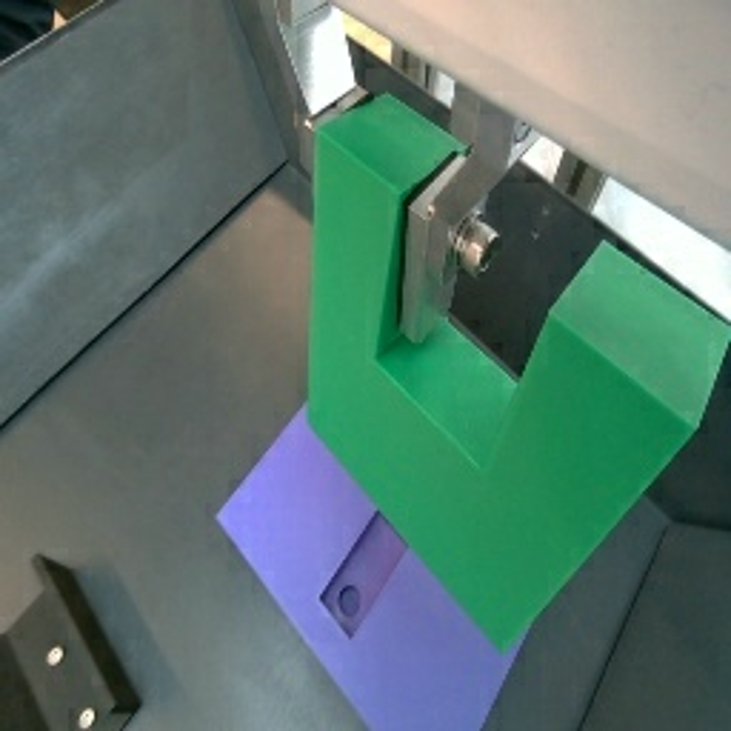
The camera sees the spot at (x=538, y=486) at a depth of 11 centimeters.
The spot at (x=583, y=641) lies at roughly 38 centimeters from the camera.
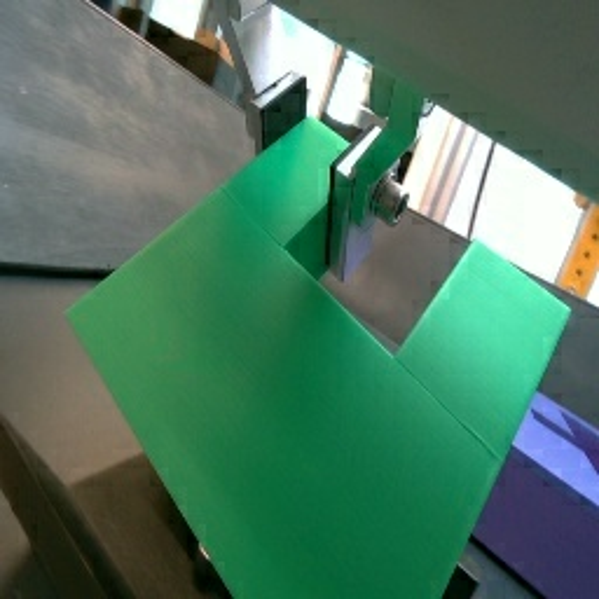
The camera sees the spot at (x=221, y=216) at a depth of 12 centimeters.
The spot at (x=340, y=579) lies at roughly 8 centimeters from the camera.
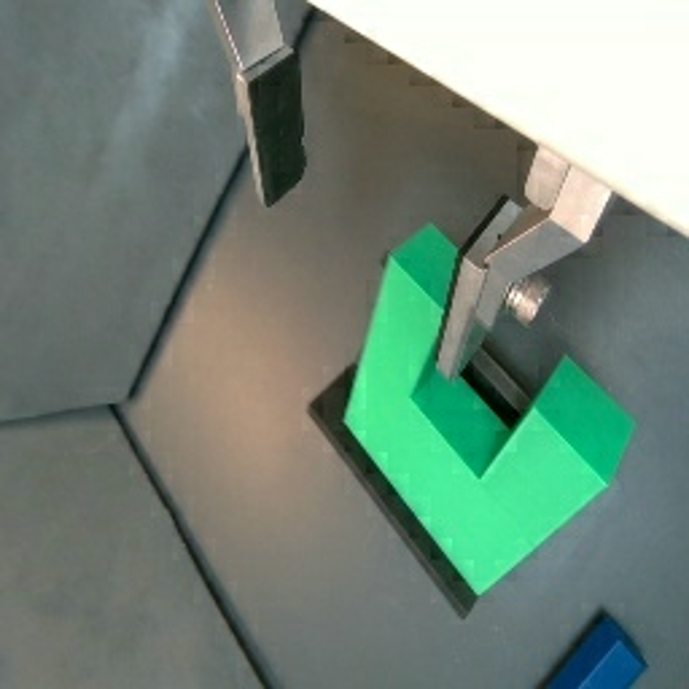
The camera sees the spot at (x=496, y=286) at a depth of 11 centimeters.
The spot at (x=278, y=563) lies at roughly 30 centimeters from the camera.
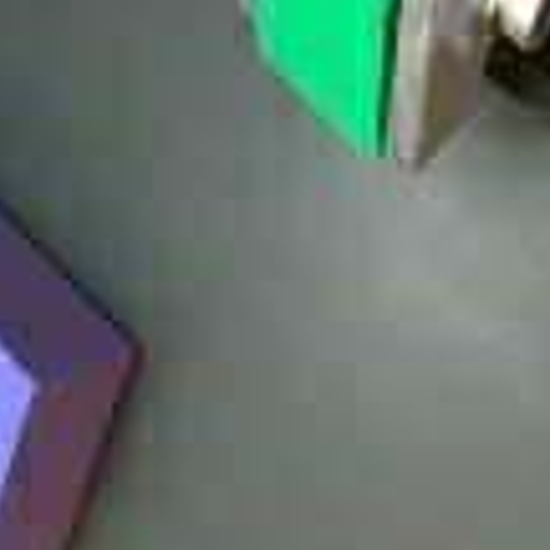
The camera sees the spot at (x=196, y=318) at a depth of 27 centimeters.
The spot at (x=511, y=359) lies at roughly 23 centimeters from the camera.
